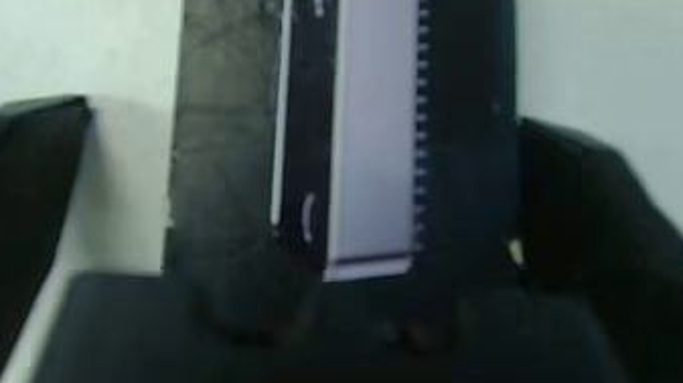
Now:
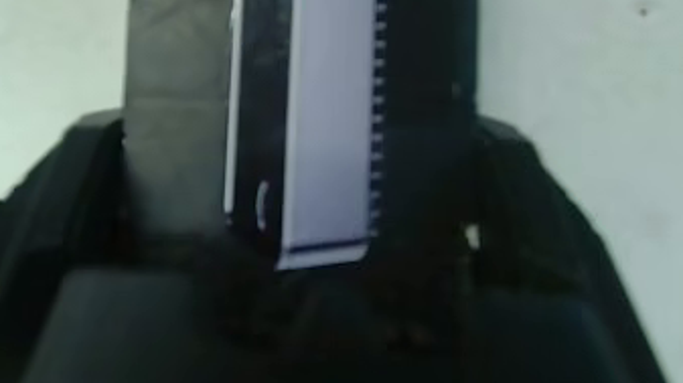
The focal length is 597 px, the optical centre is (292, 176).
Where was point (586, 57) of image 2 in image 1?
out of view
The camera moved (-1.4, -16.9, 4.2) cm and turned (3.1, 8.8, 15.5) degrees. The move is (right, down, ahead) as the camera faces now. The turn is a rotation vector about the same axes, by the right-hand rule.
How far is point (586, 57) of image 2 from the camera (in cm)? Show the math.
In image 1: out of view, so can't triangulate
Depth: about 13.3 cm
